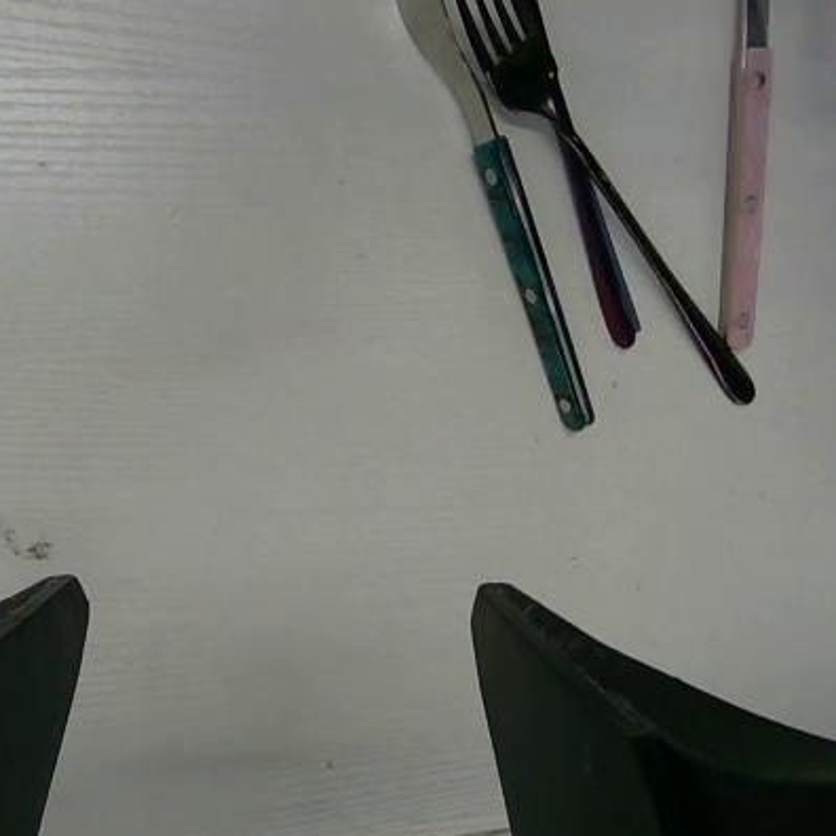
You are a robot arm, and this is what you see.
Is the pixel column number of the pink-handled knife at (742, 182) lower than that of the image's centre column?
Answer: no
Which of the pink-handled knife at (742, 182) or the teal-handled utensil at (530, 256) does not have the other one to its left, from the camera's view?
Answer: the teal-handled utensil
